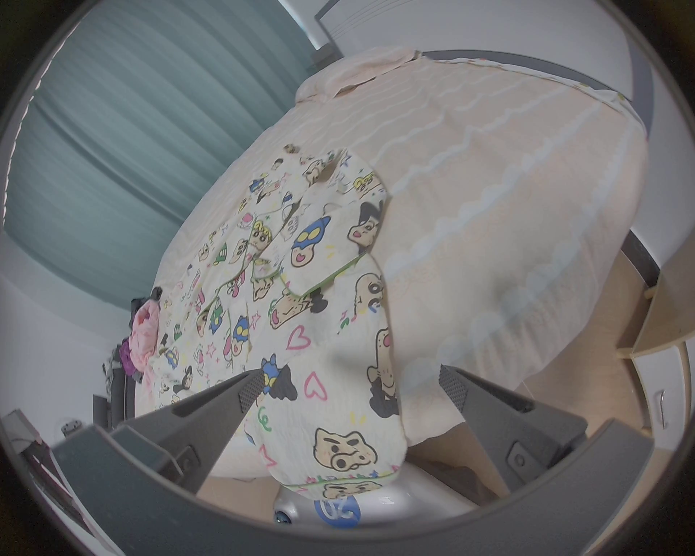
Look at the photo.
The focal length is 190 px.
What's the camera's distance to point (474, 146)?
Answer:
The camera is 6.2 inches from point (474, 146).
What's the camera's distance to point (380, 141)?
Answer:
The camera is 9.4 inches from point (380, 141).
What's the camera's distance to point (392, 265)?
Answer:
The camera is 5.9 inches from point (392, 265).
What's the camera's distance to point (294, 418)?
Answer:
The camera is 4.6 inches from point (294, 418).
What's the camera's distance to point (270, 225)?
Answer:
The camera is 10.5 inches from point (270, 225).
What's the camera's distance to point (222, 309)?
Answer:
The camera is 9.5 inches from point (222, 309).
